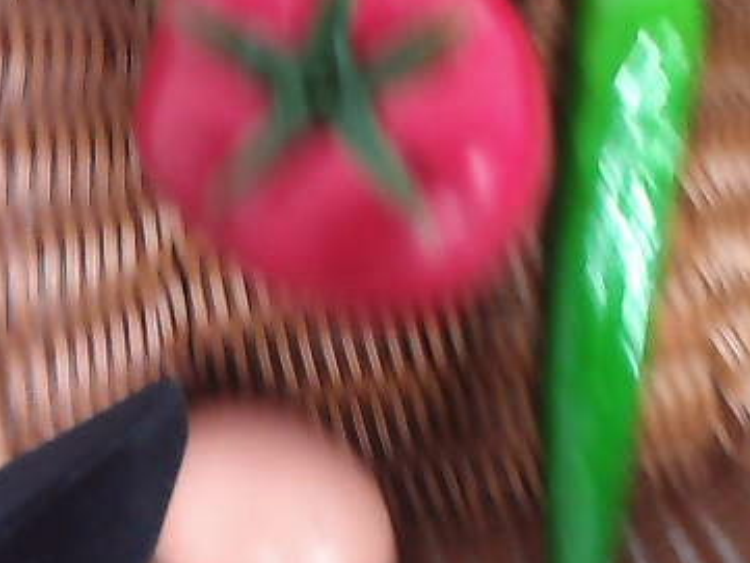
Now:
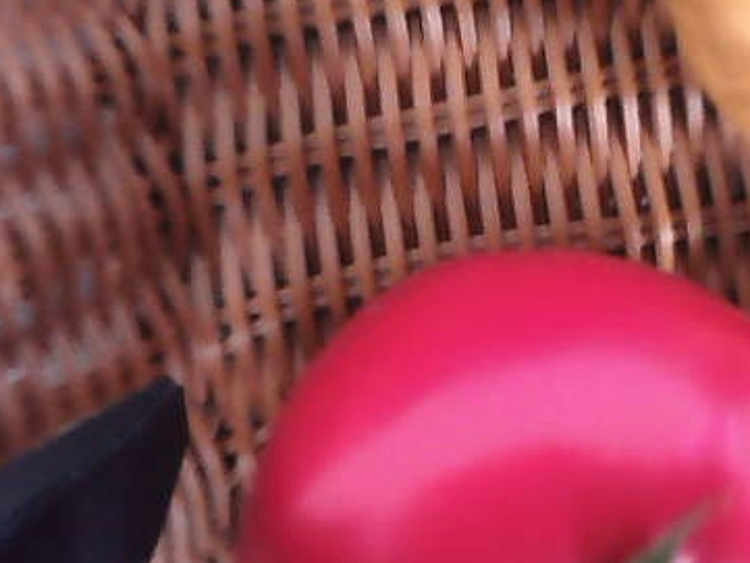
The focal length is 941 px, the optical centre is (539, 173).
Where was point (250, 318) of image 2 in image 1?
hidden
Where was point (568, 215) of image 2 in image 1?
out of view
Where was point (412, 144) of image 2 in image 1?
out of view
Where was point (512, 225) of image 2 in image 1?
out of view
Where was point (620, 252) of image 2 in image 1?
out of view
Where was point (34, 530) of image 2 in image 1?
on the gripper
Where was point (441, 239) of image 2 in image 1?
out of view
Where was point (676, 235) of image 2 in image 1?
out of view
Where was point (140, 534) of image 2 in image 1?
on the gripper
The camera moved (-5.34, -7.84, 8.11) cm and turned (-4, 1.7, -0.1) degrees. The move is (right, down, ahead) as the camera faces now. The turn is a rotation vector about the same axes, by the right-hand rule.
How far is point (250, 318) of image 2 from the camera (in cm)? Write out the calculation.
Same point in image 1: hidden, so can't triangulate
Depth by eye ~ 15.7 cm
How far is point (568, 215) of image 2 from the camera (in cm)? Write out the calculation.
Same point in image 1: out of view, so can't triangulate
Depth by eye ~ 15.9 cm
